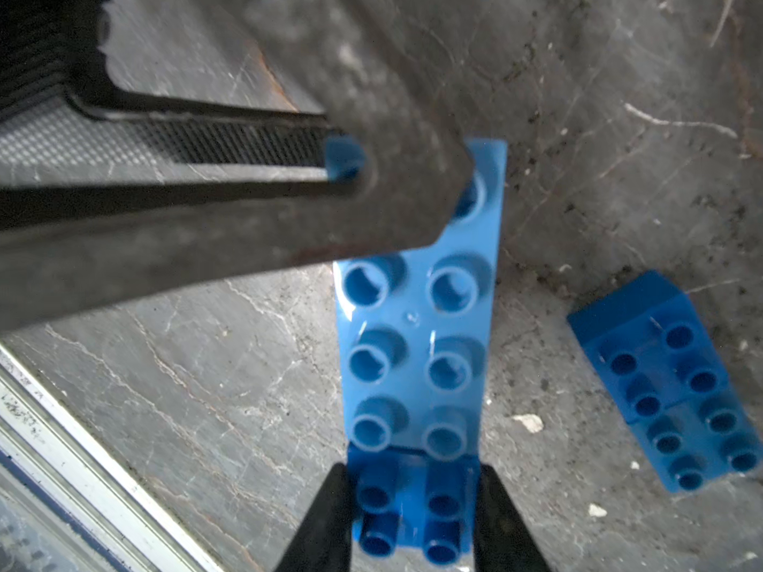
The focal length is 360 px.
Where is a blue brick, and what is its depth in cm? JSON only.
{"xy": [642, 335], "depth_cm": 10.7}
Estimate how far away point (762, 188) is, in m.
0.107
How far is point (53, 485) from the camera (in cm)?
20.2
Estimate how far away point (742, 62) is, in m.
0.097
